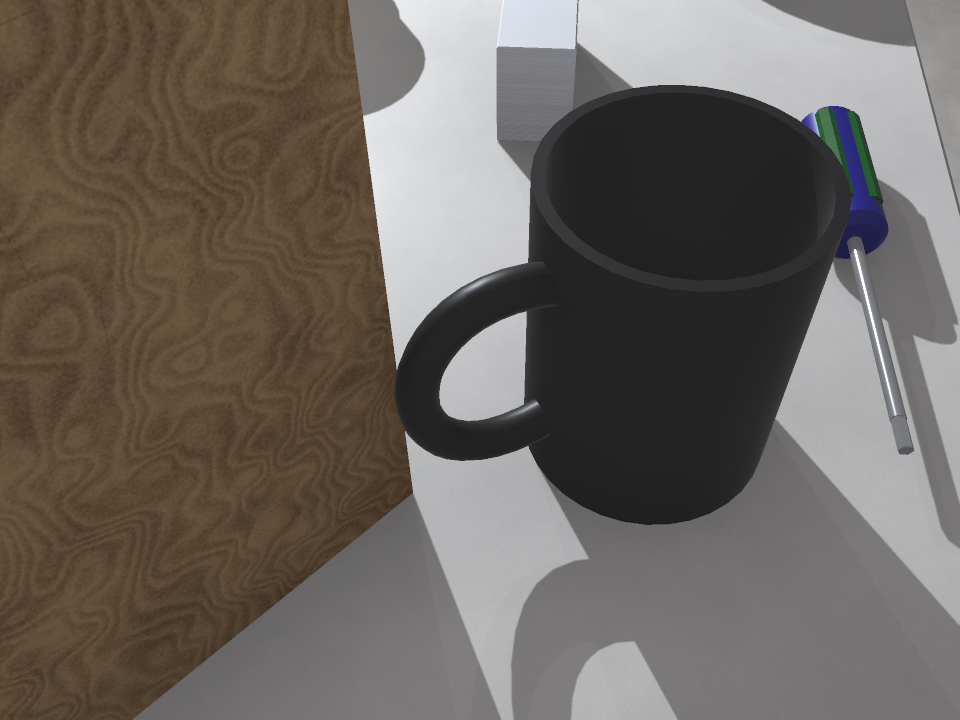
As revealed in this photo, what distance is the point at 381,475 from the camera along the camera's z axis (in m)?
0.239

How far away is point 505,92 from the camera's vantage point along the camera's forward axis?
0.334 meters

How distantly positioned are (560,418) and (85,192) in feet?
0.425

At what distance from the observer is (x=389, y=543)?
0.811 ft

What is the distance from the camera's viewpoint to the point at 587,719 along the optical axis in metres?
0.218

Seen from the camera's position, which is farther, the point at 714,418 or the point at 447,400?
the point at 447,400

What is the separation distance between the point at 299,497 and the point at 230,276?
0.071m

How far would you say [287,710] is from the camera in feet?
0.723

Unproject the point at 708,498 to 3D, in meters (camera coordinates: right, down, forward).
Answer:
(0.057, 0.035, 0.244)

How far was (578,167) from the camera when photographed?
0.751ft

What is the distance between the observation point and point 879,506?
0.825 ft

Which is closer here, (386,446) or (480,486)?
(386,446)

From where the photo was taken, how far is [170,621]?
0.684 feet

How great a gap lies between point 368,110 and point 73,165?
0.243 metres

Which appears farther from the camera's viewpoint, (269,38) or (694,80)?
(694,80)

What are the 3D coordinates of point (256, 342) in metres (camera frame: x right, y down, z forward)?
(-0.041, -0.003, 0.177)

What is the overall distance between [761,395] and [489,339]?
96 millimetres
